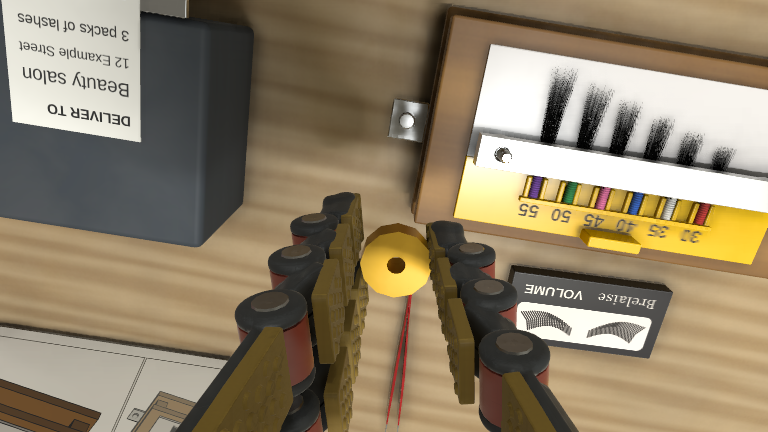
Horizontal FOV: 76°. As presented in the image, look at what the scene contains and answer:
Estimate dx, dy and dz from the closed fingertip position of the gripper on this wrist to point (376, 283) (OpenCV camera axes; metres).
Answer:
(-0.007, 0.007, 0.012)

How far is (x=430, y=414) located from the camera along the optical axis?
373 mm

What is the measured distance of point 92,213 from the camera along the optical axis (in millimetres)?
246

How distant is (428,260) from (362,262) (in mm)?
24

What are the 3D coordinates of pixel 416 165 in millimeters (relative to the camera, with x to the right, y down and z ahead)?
(20, -32, 310)

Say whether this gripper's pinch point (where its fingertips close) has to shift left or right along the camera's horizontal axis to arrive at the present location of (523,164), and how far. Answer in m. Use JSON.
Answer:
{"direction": "right", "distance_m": 0.065}

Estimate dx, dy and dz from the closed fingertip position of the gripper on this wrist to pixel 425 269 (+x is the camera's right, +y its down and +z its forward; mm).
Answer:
(11, 1, 10)

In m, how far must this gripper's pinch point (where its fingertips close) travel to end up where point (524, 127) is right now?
0.126

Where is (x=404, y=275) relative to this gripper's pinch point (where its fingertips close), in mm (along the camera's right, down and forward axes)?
(3, 4, 11)

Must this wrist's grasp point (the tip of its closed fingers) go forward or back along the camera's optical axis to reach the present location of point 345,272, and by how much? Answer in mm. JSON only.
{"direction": "back", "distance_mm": 32}

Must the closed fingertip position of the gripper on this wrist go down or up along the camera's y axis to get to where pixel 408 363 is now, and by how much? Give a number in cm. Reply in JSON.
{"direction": "down", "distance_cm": 8.9}

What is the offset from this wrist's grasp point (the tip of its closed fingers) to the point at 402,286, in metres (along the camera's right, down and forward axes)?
(0.003, 0.008, 0.012)

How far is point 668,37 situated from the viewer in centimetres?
28.1

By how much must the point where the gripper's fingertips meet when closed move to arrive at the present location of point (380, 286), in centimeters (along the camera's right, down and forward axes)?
(-0.5, 0.8, 1.2)

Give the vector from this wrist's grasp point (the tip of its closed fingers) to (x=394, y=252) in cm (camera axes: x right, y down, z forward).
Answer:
(0.0, -0.5, 0.8)

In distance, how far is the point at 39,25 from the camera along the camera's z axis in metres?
0.217

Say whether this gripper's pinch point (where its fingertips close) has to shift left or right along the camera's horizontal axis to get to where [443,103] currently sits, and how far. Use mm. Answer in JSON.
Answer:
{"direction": "right", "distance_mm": 27}

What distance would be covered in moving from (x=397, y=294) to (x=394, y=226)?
25 millimetres

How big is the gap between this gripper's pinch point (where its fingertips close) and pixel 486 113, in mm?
119
